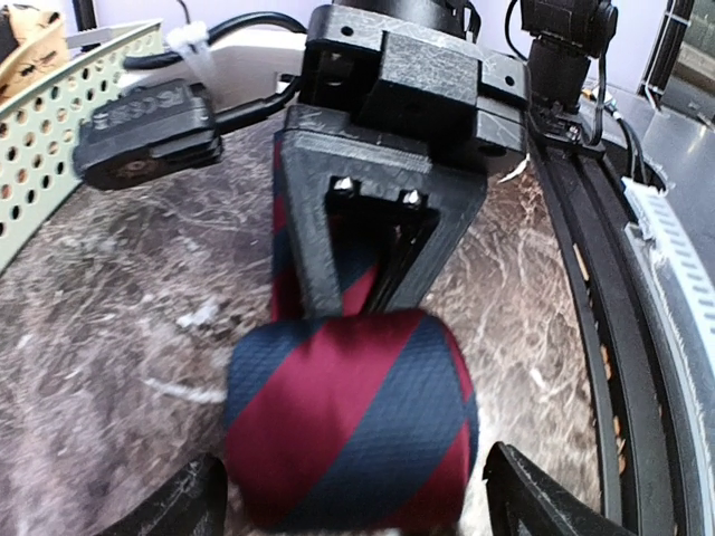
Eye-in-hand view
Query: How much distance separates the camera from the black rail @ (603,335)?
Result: About 16.0 cm
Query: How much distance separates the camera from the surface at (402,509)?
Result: About 7.7 cm
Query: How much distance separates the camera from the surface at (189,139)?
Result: About 10.8 cm
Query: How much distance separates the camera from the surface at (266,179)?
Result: About 22.3 cm
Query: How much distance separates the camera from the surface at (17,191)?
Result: About 16.0 cm
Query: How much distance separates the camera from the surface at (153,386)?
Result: About 13.0 cm
